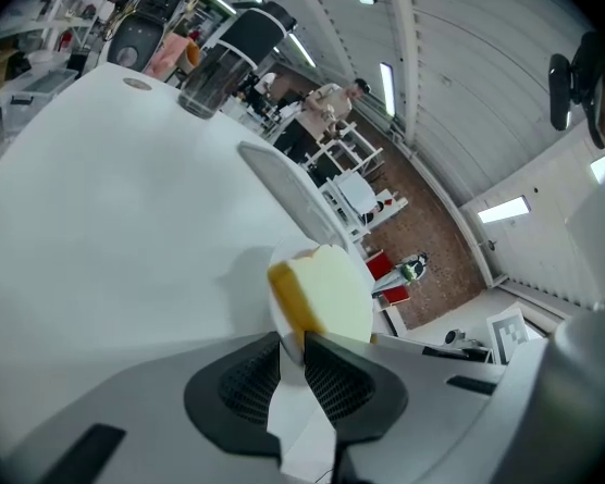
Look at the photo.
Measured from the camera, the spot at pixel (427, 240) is eleven feet away.
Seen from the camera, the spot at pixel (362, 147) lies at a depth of twelve feet.
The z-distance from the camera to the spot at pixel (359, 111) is thirteen feet.
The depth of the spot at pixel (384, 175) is twelve feet.
